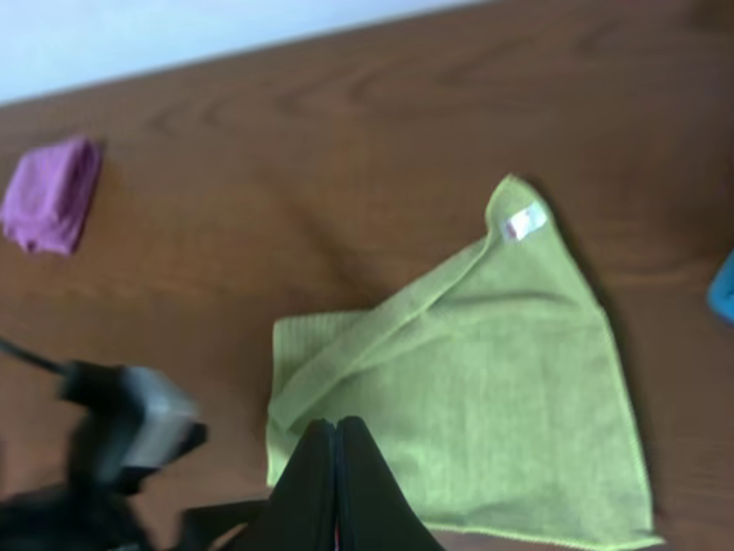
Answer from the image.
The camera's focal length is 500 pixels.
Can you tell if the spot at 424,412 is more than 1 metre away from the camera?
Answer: no
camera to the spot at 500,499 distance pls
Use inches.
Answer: 15.0 inches
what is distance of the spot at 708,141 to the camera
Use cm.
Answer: 43.4 centimetres
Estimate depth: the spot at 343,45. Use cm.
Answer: 60.0 centimetres
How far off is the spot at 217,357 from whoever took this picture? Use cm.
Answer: 49.5 centimetres
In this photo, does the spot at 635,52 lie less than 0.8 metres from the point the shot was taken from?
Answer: yes
